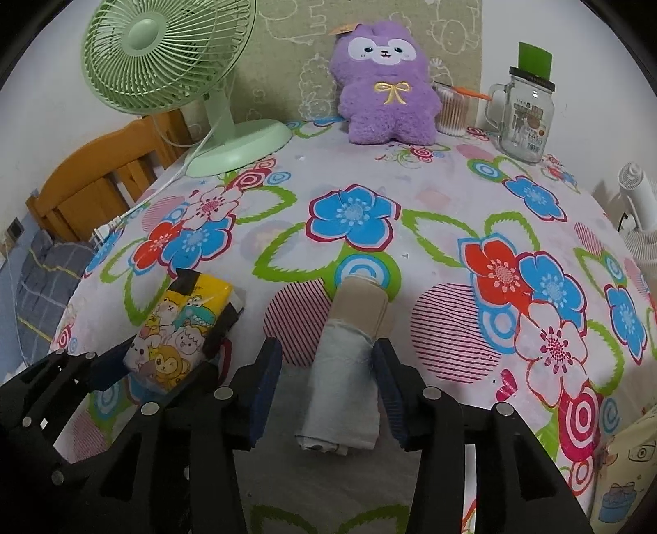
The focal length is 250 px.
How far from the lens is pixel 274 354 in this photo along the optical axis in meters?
0.104

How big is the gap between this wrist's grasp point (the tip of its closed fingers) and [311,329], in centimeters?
1.8

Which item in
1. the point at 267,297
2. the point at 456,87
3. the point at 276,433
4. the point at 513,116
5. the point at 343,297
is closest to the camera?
the point at 276,433

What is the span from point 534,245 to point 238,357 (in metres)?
0.240

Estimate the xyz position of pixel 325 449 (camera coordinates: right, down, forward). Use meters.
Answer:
(0.000, 0.071, 0.090)

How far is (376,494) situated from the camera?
0.273 feet

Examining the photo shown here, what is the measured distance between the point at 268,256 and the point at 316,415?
0.118 m

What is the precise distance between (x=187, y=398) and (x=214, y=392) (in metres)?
0.035

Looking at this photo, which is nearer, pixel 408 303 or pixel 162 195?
pixel 408 303

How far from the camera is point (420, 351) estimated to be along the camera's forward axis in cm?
12.5

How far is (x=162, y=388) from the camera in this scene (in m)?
0.101

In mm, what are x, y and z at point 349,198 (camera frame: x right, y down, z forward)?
(20, -73, 213)

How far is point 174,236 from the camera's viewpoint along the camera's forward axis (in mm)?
212

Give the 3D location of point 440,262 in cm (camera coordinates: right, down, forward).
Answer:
(7.8, -1.3, 16.0)

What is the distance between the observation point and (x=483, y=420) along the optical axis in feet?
0.206

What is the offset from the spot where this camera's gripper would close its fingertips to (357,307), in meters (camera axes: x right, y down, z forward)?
(0.015, -0.023, 0.000)

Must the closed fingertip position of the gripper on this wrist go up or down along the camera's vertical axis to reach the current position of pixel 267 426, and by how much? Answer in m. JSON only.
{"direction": "down", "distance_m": 0.036}

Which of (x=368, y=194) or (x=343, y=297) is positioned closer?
(x=343, y=297)

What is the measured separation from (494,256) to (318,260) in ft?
0.429

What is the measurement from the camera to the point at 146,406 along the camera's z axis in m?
0.063

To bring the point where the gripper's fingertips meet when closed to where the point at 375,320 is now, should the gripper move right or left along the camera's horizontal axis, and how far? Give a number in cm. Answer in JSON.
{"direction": "right", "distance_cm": 2.4}

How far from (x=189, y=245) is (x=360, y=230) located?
0.149m

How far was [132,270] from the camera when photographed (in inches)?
7.53

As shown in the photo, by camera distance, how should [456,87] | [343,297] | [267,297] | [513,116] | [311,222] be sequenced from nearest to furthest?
[343,297] → [267,297] → [311,222] → [513,116] → [456,87]

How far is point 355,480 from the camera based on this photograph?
3.51 inches

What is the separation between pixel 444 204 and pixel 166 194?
0.335 m
